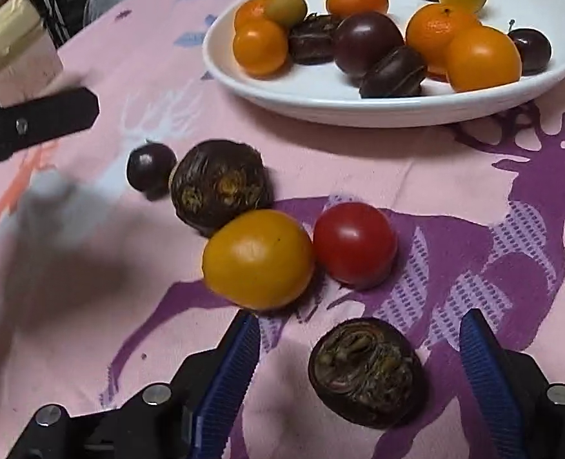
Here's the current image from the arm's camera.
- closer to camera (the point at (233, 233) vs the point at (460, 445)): the point at (460, 445)
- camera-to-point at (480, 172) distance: 16.1 centimeters
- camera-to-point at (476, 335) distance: 9.6 centimeters
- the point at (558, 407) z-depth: 6.1 centimeters
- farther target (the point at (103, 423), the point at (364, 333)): the point at (364, 333)
